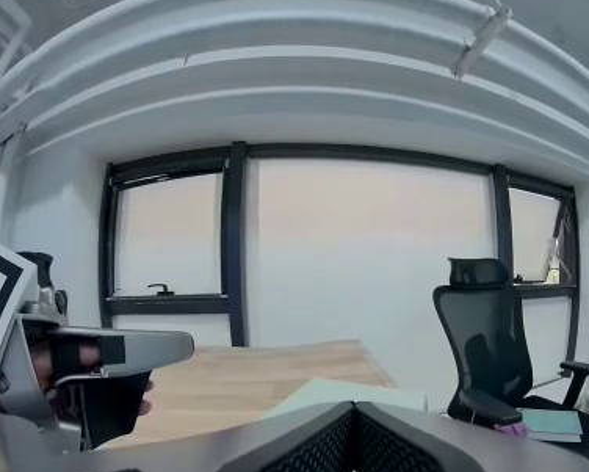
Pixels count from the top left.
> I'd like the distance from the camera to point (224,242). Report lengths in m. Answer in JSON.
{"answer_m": 1.25}
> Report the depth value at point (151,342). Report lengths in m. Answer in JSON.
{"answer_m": 0.15}
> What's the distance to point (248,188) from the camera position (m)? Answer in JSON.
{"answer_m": 1.36}
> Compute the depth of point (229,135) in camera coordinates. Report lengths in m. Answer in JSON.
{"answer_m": 1.27}
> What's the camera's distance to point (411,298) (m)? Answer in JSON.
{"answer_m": 1.17}
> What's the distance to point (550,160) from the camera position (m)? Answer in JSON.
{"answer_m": 0.95}
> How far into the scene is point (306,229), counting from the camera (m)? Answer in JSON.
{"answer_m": 1.29}
